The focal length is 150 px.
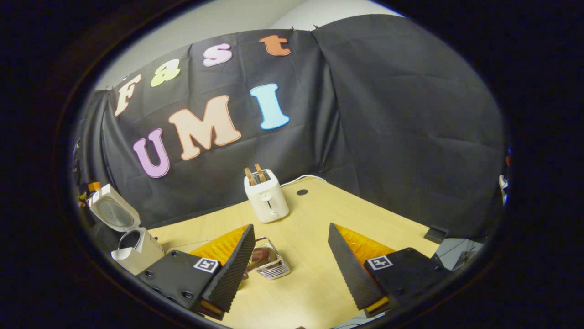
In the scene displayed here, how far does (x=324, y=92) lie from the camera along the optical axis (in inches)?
33.42

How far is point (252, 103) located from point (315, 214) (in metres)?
0.73

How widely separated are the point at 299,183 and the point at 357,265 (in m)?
0.79

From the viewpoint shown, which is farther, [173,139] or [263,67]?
[263,67]

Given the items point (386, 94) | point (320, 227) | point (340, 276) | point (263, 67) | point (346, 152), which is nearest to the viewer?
point (340, 276)

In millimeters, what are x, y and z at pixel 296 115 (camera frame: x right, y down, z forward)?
(34, -367, 826)

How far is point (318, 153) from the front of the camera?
2.988ft

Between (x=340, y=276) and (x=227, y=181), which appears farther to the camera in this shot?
(x=227, y=181)

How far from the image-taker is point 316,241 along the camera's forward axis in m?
0.40

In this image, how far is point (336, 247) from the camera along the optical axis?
10.7cm

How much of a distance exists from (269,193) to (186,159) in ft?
1.75

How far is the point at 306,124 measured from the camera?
0.84 meters

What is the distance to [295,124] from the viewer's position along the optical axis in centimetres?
83.3

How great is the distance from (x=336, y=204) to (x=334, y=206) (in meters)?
0.02

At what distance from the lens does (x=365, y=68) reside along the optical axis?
0.59m

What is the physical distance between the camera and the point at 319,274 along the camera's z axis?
273mm

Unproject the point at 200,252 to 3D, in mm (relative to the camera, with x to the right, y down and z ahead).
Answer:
(-66, 69, 76)
